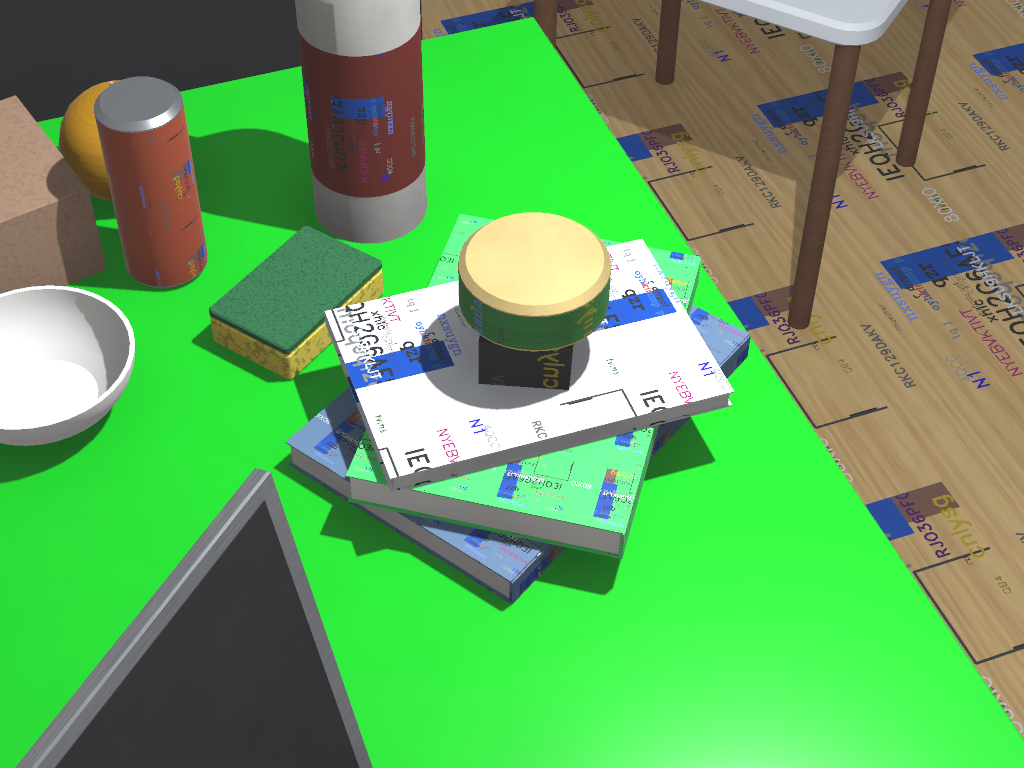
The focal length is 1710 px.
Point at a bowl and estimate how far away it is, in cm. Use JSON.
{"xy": [59, 362], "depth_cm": 105.5}
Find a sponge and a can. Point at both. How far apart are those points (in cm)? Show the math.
Sponge: pixel (294, 300), depth ≈ 106.0 cm
Can: pixel (152, 180), depth ≈ 104.0 cm
Gap in the image plane ≈ 11.0 cm
Depth gap = 106.0 − 104.0 = 2.0 cm
Total distance = √(gap in the image plane² + depth gap²) = √(11.0² + 2.0²) = 11.2 cm
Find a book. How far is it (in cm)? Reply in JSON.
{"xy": [491, 426], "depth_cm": 95.3}
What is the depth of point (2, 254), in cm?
106.3
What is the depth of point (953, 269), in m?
2.27
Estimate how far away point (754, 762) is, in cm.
86.8
